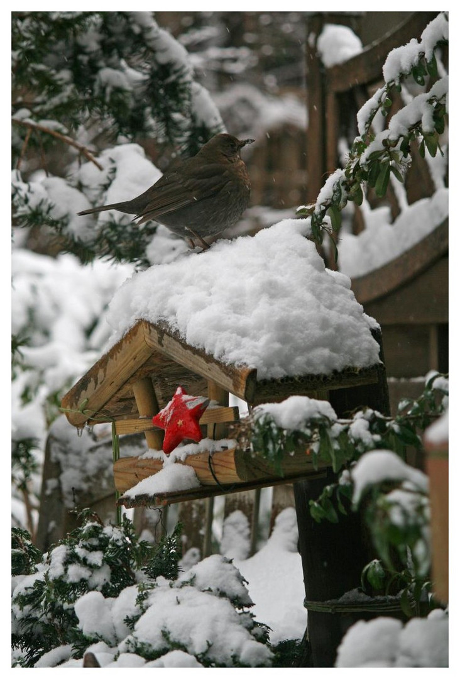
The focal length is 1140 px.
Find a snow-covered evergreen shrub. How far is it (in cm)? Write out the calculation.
Pixel: (130, 603)
Edge pixels: (14, 587), (266, 628)
Apparent size = √((266 - 14)² + (628 - 587)²) = 255 px
Physical size ≈ 34.0 cm
Depth = focal length × physical size / apparent size = 1140 × 34.0 / 255 = 152.0 cm
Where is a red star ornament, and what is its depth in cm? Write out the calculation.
Pixel: (181, 419)
Edge pixels: (163, 451), (193, 396)
Apparent size = √((193 - 163)² + (451 - 396)²) = 63 px
Physical size ≈ 8.3 cm
Depth = focal length × physical size / apparent size = 1140 × 8.3 / 63 = 150.2 cm
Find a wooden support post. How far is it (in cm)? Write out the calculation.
Pixel: (340, 539)
Edge pixels: (315, 664), (372, 332)
Apparent size = √((372 - 315)² + (664 - 332)²) = 337 px
Physical size ≈ 45.1 cm
Depth = focal length × physical size / apparent size = 1140 × 45.1 / 337 = 152.6 cm
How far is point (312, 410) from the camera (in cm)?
124.3
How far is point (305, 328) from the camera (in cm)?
141.3
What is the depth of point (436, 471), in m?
1.079
